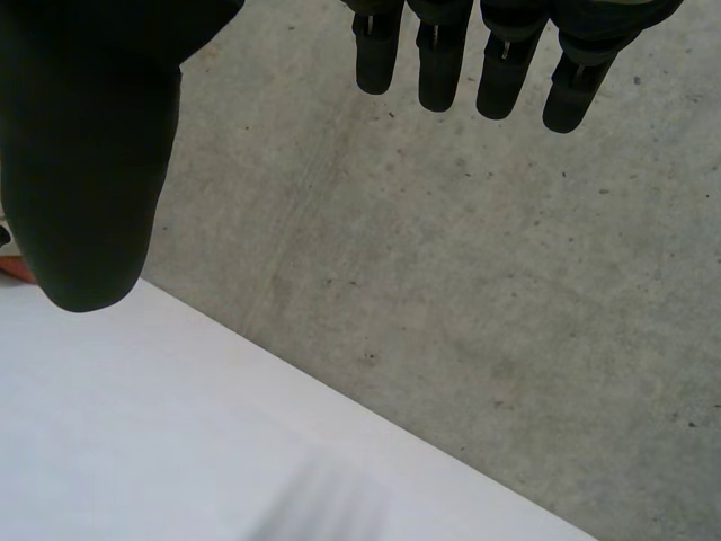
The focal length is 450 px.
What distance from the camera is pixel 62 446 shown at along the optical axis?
1.181 ft

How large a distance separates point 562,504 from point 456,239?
417 mm

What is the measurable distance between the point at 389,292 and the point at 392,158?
20.5 cm

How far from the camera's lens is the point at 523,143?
63.3 cm

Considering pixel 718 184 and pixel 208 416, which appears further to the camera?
pixel 718 184

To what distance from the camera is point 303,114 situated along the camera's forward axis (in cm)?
70.7

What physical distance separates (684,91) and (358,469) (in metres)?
0.643

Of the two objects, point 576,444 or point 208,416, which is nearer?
point 208,416

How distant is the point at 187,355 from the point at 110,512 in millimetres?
284

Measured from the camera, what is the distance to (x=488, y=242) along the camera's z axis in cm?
65.0

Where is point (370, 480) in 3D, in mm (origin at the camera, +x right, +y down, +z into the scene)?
(16, 249, 514)

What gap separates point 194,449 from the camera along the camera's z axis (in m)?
0.428

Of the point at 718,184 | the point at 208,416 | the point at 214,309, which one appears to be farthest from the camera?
the point at 214,309

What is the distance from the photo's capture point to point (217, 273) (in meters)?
0.755

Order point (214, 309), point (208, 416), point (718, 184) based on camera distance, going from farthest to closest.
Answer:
point (214, 309) > point (718, 184) > point (208, 416)

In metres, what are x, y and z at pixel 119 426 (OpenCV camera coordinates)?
(-0.221, 0.149, 0.412)

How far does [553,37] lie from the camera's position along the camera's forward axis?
2.021 ft

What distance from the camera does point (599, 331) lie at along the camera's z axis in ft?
2.036

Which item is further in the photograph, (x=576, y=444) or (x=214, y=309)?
(x=214, y=309)

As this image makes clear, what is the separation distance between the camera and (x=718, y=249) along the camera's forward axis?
0.582 meters

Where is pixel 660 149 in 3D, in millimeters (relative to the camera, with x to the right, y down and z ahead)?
(410, -158, 592)

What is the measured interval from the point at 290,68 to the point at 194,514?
627mm

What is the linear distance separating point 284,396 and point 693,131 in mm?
655
